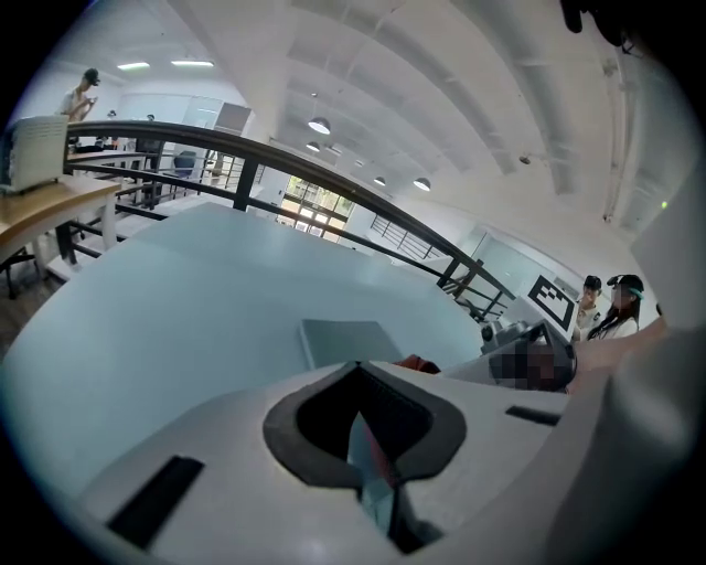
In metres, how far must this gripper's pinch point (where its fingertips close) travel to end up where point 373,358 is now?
0.128

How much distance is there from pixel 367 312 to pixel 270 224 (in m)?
0.465

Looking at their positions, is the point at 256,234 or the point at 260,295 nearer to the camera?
the point at 260,295

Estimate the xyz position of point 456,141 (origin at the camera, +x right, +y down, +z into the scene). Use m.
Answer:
(2.563, -3.494, 3.105)

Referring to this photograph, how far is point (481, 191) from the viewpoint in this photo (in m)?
3.786

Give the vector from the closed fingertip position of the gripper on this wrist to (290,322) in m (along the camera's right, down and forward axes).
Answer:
(-0.100, 0.009, 0.115)

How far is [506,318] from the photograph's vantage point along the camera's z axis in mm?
139

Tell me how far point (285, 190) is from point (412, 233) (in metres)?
6.919

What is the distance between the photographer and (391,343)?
0.270 metres

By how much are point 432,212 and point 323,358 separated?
21.389 feet

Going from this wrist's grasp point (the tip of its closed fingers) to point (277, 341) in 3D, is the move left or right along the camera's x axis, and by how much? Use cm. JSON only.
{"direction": "left", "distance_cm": 10.3}

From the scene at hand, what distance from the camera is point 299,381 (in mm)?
74

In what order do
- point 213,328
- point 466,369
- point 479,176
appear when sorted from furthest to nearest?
point 479,176 → point 213,328 → point 466,369

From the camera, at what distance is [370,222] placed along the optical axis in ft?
22.570

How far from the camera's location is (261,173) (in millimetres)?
5376

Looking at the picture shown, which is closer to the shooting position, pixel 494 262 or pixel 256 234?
pixel 256 234

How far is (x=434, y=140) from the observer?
3458mm

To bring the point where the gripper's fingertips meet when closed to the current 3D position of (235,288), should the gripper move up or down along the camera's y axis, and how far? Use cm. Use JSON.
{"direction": "up", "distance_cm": 3.9}

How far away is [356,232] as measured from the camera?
6.985 metres

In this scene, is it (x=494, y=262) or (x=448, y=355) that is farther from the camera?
(x=494, y=262)

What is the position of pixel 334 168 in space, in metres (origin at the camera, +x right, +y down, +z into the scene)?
(-0.817, -4.530, 6.018)

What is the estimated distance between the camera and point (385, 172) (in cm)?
584.5

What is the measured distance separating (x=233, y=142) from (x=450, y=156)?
5.437 meters

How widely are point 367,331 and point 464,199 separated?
581.0cm

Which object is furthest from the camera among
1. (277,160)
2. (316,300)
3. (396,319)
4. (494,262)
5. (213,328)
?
(494,262)

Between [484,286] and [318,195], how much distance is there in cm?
707.0

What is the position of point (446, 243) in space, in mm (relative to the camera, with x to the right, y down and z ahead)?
(617, -245, 1031)
